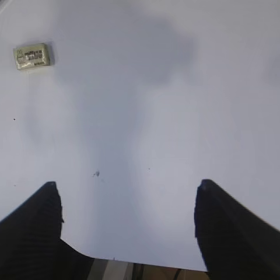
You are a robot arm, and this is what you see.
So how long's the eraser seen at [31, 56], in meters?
I'd guess 0.035 meters.
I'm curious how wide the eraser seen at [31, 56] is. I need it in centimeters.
Probably around 2.3 centimeters.
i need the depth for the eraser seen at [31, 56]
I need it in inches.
Approximately 11.4 inches.
